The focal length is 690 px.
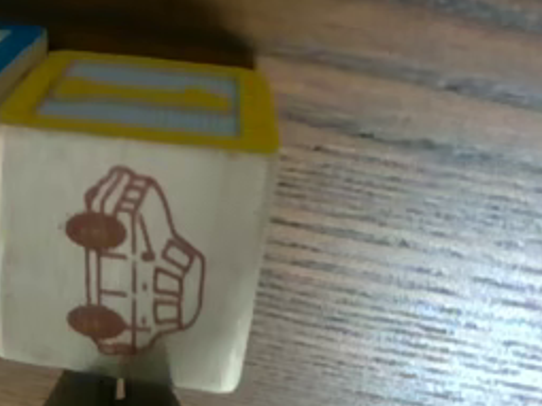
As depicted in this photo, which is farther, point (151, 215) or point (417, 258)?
point (417, 258)

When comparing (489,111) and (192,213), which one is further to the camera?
(489,111)

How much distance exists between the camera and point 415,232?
109 mm

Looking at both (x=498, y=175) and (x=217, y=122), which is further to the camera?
(x=498, y=175)

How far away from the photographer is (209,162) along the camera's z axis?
0.227 ft

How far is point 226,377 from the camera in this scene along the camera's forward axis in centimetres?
8.1

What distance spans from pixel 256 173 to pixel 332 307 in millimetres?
50

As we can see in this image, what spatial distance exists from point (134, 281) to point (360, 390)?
6.0 centimetres

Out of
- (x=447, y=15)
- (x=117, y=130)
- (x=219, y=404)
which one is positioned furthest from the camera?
(x=219, y=404)

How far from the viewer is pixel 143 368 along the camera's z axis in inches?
3.13

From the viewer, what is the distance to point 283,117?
0.100 meters

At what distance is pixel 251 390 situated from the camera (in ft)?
0.399

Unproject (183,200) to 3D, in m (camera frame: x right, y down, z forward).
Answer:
(-0.009, 0.000, 0.071)

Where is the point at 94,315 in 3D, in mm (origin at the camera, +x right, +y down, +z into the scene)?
(-19, 13, 76)

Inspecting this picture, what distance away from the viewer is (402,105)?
10.0cm

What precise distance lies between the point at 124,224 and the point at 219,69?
0.031 meters

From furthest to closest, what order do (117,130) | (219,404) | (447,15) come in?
(219,404)
(447,15)
(117,130)

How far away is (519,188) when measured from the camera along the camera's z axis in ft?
0.351

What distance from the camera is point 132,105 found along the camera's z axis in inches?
3.00

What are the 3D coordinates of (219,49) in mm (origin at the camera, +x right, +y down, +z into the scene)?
(-7, -21, 95)

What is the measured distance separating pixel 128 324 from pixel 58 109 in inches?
0.98

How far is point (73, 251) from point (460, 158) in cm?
5.8

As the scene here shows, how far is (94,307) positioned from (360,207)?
46mm
